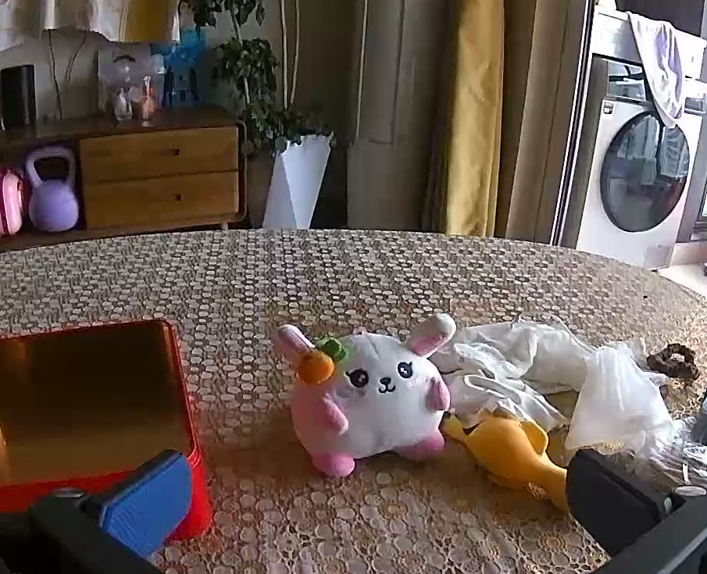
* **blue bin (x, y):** not in this picture
* **the open red tin box @ [66, 412] depth value:** 0.45 m
* **pixel of the yellow rubber duck:** [512, 447]
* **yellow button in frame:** no
